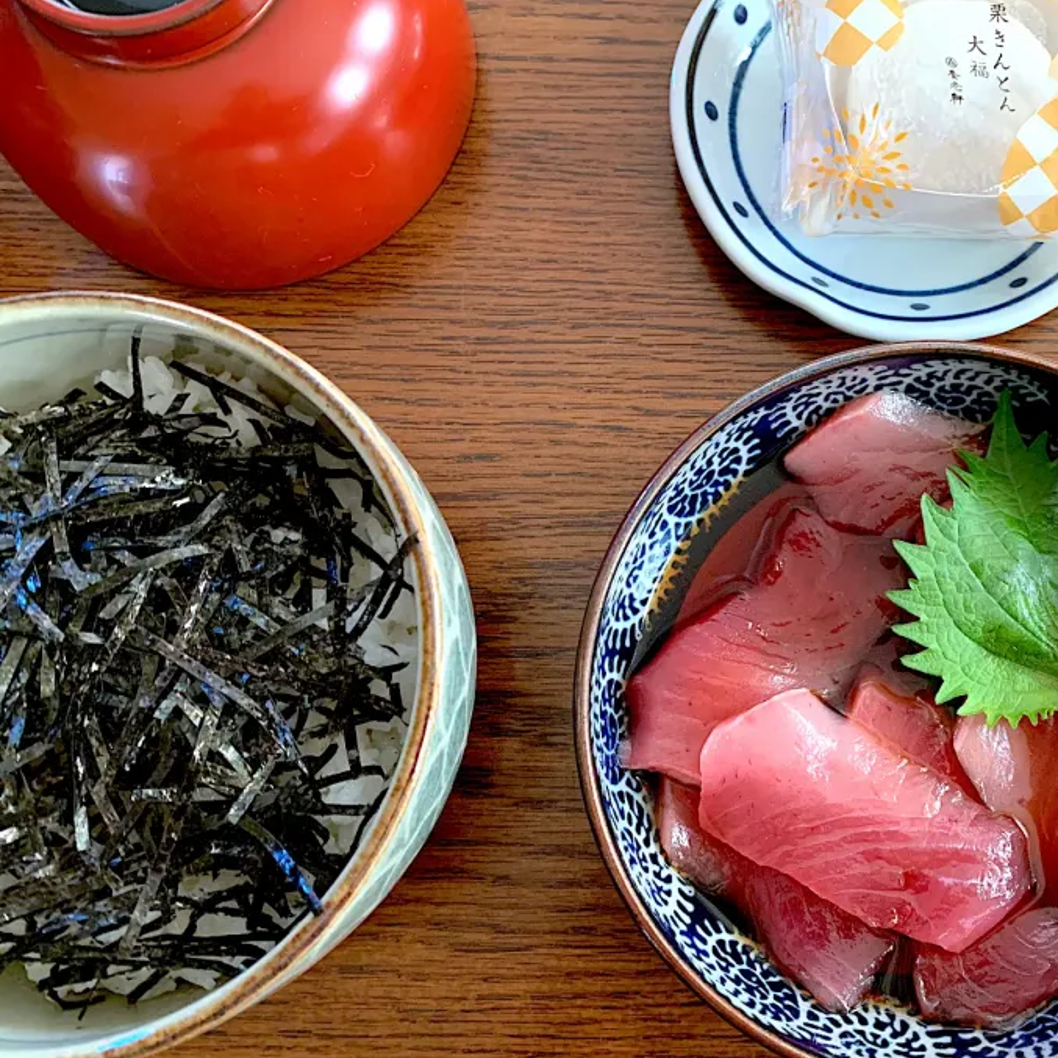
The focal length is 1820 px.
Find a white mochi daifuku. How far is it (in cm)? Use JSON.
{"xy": [933, 88], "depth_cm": 45.3}
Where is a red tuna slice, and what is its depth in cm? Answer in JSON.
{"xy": [860, 822], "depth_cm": 41.0}
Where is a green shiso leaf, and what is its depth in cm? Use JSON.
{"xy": [1032, 586], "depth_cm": 41.9}
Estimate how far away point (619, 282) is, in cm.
46.6
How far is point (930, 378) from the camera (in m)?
0.42
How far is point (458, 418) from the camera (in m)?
0.46
